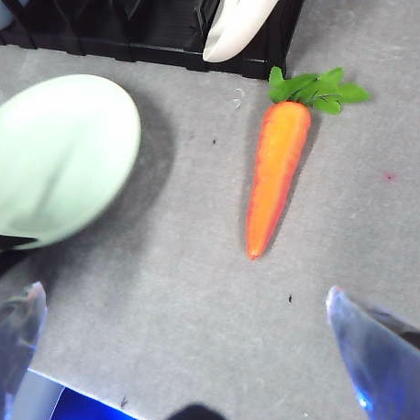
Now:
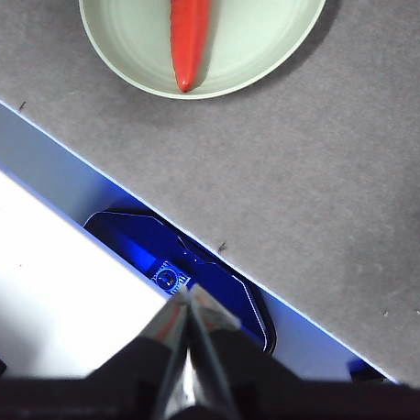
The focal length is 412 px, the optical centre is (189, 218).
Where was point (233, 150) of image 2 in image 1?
[115, 308]
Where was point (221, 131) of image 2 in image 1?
[102, 294]
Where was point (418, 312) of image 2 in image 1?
[306, 414]
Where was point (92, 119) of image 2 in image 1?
out of view
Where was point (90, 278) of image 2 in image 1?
out of view
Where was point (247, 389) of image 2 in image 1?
on the gripper
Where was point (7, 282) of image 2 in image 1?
out of view
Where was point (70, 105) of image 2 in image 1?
out of view
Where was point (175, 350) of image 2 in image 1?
on the gripper
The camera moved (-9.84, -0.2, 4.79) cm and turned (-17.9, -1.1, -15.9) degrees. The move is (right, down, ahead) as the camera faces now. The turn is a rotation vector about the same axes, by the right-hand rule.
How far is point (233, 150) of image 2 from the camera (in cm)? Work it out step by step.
In image 1: (115, 308)
Lens distortion: small
Corrected for the turn = (115, 308) rotated by (17.9, 1.1, 15.9) degrees = (120, 157)
Shift in x = 120 − 233 = -113 px
Pixels from centre = 120 − 189 = -69 px
Depth = (focal length × move right − pixels from centre × move ahead) / shift = (412 × (-9.84) − (-69) × 4.79) / (-113) = (-4054.08 − (-330.51)) / (-113) = -3723.57 / (-113) = 33.0 cm
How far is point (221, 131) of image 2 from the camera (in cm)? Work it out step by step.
In image 1: (102, 294)
Lens distortion: small
Corrected for the turn = (102, 294) rotated by (17.9, 1.1, 15.9) degrees = (111, 140)
Shift in x = 111 − 221 = -110 px
Pixels from centre = 111 − 189 = -78 px
Depth = (focal length × move right − pixels from centre × move ahead) / shift = (412 × (-9.84) − (-78) × 4.79) / (-110) = (-4054.08 − (-373.62)) / (-110) = -3680.46 / (-110) = 33.5 cm
